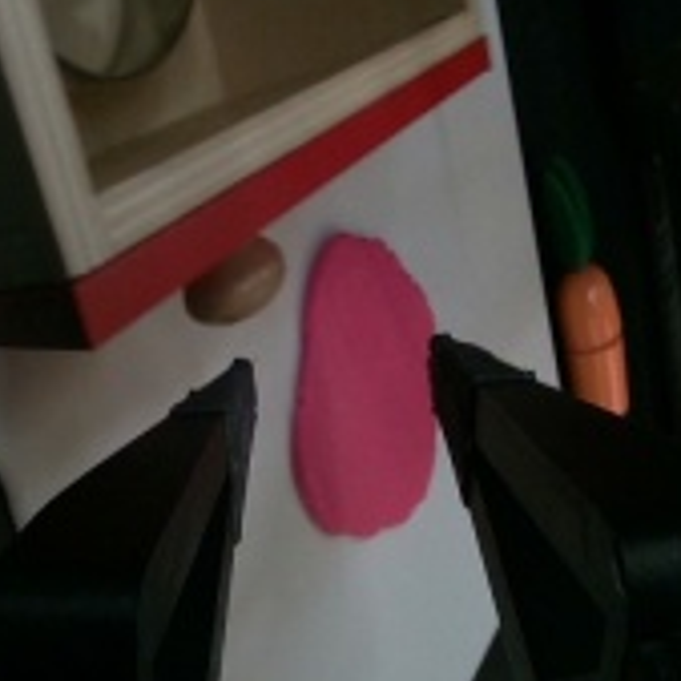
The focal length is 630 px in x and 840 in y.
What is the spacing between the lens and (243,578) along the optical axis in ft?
0.630

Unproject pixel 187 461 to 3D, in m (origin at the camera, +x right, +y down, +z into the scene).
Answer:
(-0.024, 0.014, 0.098)

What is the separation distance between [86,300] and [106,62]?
11.3cm

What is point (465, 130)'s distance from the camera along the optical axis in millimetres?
312

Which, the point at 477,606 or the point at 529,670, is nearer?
the point at 529,670

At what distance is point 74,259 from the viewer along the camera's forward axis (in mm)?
62

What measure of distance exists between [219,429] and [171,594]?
29mm

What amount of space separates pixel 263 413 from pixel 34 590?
0.414 ft

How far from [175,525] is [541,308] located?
0.325m

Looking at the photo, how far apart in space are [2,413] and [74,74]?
63mm

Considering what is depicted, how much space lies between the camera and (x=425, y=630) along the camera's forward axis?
0.876 feet

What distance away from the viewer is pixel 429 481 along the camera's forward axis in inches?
10.35

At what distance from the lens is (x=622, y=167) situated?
514 millimetres

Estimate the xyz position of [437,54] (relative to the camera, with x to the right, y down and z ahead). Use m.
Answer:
(0.018, -0.040, 0.116)

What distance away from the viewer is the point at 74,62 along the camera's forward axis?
150 millimetres

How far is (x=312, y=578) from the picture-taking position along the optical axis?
0.215 meters

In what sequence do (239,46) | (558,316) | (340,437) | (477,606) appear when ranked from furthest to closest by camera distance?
(558,316), (477,606), (340,437), (239,46)

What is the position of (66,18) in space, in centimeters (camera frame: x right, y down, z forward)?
(-6.8, -6.0, 15.1)

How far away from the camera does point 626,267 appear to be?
1.675 feet

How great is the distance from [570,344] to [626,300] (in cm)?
15.0

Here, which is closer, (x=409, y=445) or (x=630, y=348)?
(x=409, y=445)

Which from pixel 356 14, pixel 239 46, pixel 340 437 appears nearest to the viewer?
pixel 356 14

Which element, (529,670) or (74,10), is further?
(74,10)
